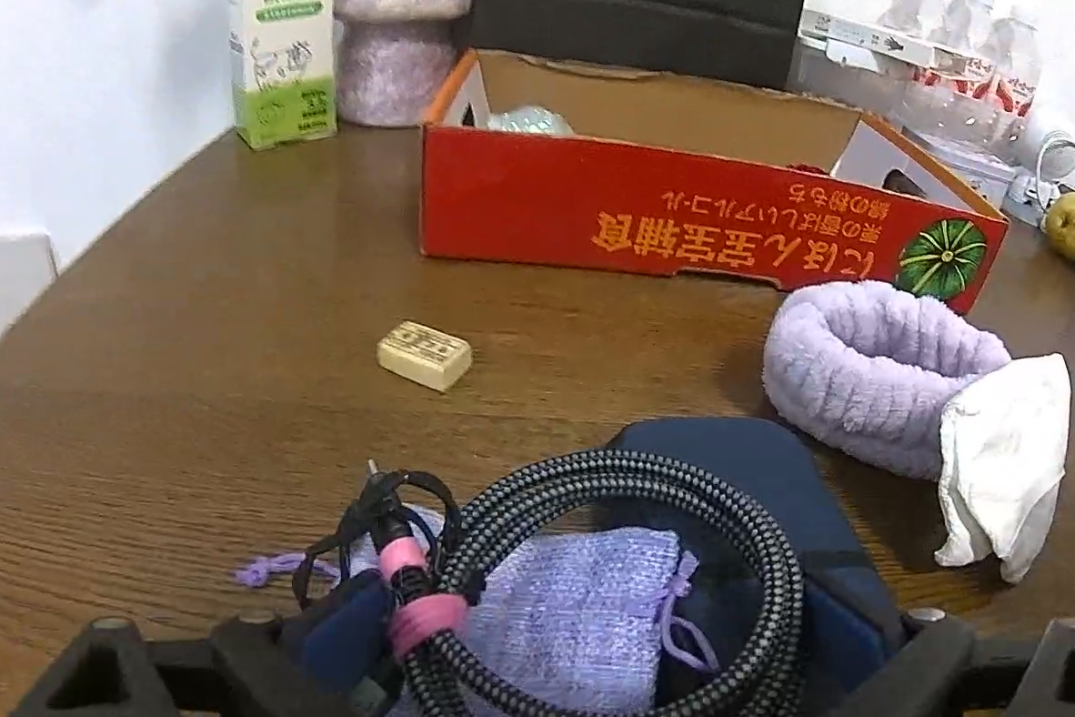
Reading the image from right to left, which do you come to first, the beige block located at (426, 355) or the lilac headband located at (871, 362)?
the lilac headband
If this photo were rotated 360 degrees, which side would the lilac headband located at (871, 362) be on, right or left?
right
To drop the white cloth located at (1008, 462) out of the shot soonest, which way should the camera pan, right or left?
left
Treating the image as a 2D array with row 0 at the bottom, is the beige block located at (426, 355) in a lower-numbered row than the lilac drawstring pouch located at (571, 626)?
no
